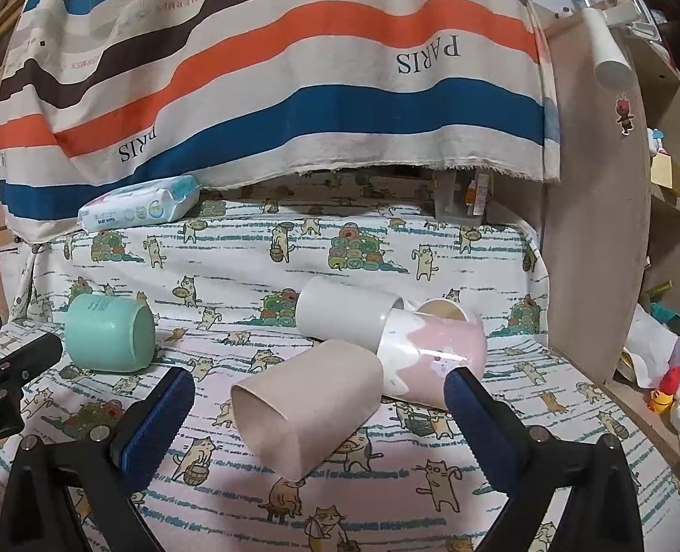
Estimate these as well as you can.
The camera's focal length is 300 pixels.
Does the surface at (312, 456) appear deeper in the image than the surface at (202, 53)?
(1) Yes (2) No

(2)

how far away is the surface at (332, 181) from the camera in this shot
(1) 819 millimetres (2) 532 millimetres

(2)

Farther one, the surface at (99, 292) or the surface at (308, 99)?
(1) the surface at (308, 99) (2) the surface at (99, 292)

(2)

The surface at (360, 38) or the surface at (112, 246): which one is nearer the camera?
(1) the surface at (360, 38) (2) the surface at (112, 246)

(1)

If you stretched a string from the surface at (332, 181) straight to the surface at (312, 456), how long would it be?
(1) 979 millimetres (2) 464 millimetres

(2)

